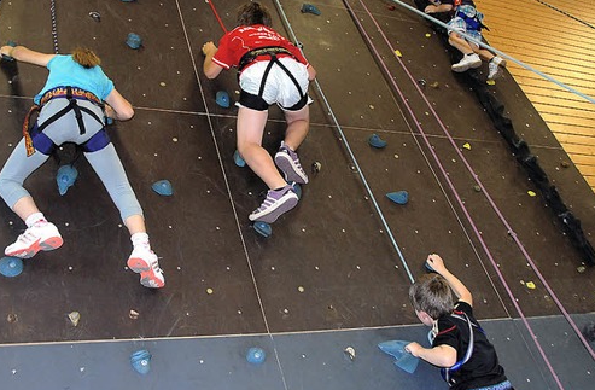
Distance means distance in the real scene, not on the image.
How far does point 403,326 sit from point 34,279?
1.56m

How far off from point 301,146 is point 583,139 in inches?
97.8

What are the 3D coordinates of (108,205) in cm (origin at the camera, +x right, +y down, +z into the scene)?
(-80, 5, 235)

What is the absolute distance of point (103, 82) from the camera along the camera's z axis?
215 cm

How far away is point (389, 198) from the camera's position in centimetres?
308

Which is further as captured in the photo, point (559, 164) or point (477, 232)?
point (559, 164)

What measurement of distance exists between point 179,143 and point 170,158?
0.12 meters

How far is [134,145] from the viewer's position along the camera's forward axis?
8.66 ft

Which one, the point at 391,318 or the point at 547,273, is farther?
the point at 547,273

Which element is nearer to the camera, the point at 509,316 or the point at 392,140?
the point at 509,316

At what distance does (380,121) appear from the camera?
3546mm

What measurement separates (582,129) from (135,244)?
146 inches

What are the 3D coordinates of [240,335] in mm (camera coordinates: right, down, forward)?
(-222, 547, 2208)

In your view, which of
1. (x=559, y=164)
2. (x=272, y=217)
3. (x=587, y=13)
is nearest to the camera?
(x=272, y=217)

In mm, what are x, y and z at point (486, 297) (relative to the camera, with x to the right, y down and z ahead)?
(955, 518, 2903)

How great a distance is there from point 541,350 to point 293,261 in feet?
4.15

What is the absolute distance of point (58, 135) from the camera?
2.04 metres

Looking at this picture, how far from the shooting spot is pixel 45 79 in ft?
8.81

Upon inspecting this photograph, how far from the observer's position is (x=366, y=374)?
7.63 feet

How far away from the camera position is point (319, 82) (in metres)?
3.54

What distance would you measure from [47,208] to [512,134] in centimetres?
306

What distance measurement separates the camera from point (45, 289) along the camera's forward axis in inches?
79.6

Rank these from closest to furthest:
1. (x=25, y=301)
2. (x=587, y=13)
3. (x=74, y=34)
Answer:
1. (x=25, y=301)
2. (x=74, y=34)
3. (x=587, y=13)
